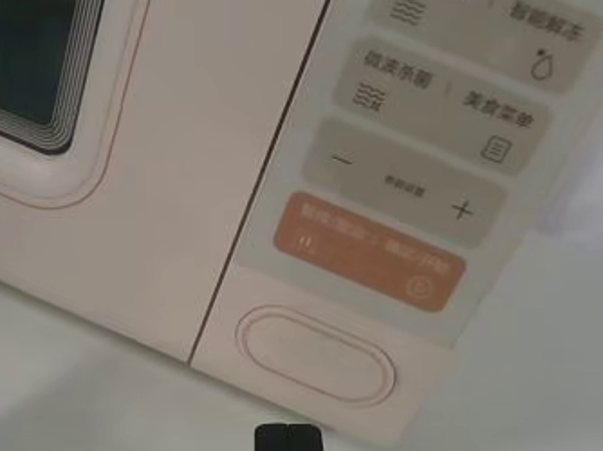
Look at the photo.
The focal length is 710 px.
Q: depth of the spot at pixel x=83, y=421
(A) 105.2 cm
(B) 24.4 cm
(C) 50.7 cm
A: B
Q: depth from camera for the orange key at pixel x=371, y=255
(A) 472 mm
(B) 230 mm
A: B
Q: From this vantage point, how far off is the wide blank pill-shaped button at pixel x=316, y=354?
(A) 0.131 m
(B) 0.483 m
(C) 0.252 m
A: C
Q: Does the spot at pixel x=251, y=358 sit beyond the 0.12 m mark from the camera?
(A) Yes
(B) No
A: A
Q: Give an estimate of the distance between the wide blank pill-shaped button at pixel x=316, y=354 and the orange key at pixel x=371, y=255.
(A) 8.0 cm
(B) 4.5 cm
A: B
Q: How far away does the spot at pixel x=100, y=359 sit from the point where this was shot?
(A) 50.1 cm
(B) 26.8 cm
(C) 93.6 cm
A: B
